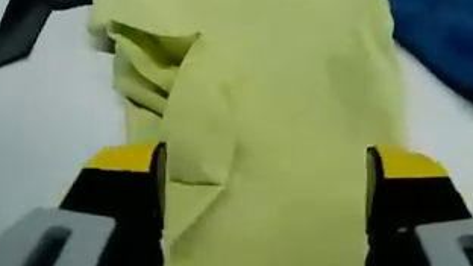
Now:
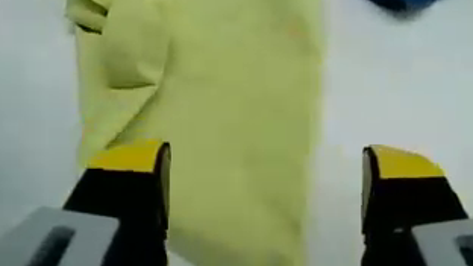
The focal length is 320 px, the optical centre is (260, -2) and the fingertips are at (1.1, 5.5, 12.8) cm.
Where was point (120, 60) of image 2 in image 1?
[183, 153]
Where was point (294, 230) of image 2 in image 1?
out of view
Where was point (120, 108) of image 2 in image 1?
[184, 206]
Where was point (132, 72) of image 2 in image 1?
[196, 169]
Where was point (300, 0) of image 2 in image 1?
[382, 89]
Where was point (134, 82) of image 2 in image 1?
[197, 180]
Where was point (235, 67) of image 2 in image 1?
[311, 169]
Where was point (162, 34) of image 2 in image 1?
[229, 128]
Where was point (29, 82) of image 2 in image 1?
[72, 152]
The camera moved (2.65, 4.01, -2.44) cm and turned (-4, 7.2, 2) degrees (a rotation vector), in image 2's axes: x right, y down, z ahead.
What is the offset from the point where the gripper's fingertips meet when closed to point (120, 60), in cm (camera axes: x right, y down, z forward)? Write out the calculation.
Match in image 1: (183, 153)
Lens distortion: too large to triangulate
Depth by eye ≈ 18.0 cm
Right of the camera ≈ -8.6 cm
Down from the camera ≈ 3.8 cm
Offset = (right, down, depth) - fingertips = (-8.6, 3.8, 18.0) - (1.1, 5.5, 12.8) = (-9.7, -1.7, 5.2) cm
Would the fingertips close on that exact spot? no
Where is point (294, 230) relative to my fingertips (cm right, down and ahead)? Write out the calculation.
Match in image 1: out of view, so can't triangulate
Depth by eye ≈ 11.8 cm
Right of the camera ≈ 1.6 cm
Down from the camera ≈ 10.6 cm
Offset = (right, down, depth) - fingertips = (1.6, 10.6, 11.8) - (1.1, 5.5, 12.8) = (0.5, 5.1, -1.0) cm
Would the fingertips close on that exact spot? no
